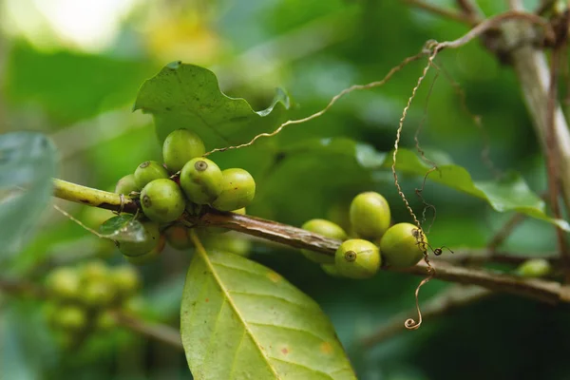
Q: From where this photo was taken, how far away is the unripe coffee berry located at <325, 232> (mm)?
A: 263mm.
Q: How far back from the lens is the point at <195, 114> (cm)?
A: 25.8cm.
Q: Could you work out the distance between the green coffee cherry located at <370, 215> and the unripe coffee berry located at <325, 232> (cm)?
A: 1.5cm.
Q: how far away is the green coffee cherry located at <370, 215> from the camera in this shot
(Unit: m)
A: 0.259m.
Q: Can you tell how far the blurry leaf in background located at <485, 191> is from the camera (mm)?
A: 287mm.
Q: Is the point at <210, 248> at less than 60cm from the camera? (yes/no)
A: Yes.
